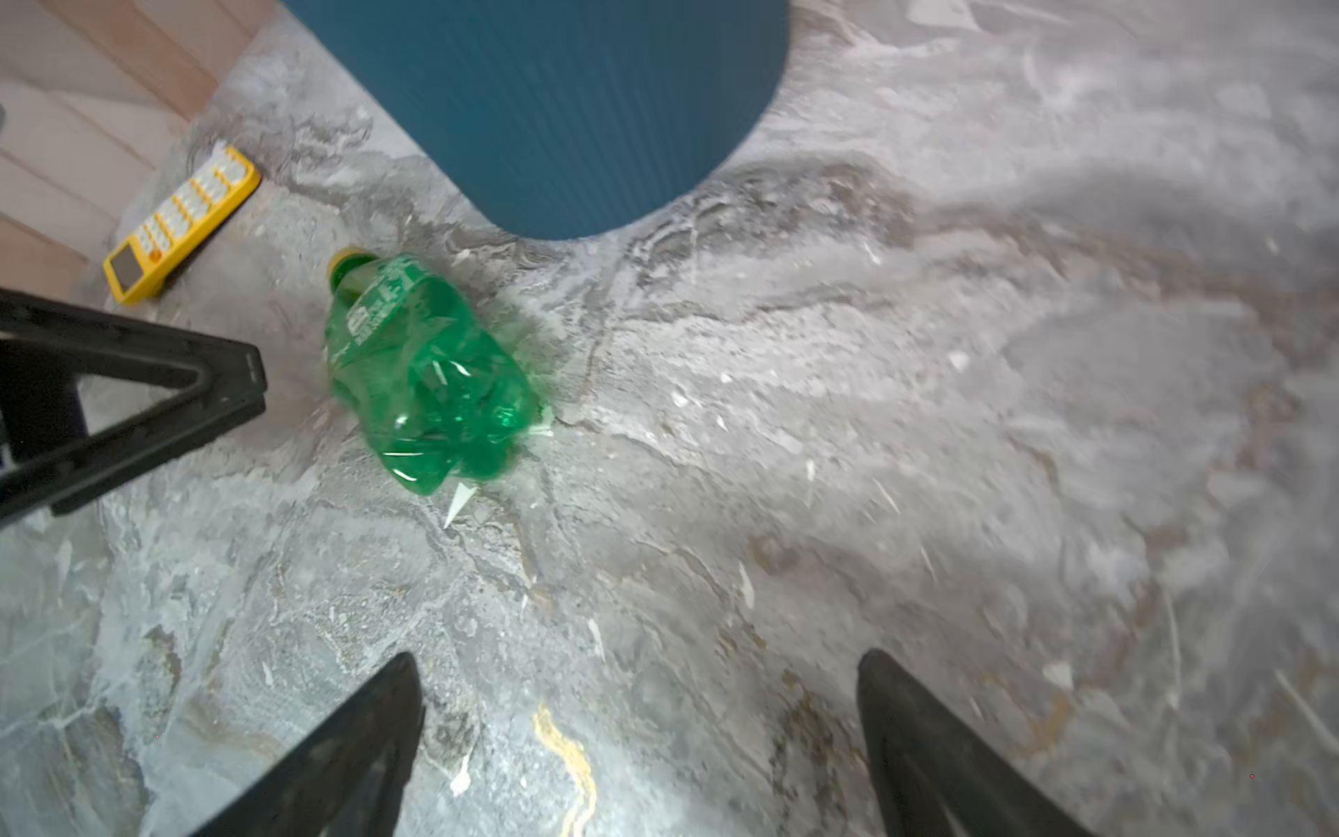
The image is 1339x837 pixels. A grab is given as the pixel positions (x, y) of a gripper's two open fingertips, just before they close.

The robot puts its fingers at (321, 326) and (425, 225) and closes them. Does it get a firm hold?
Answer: No

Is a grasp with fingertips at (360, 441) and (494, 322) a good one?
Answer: Yes

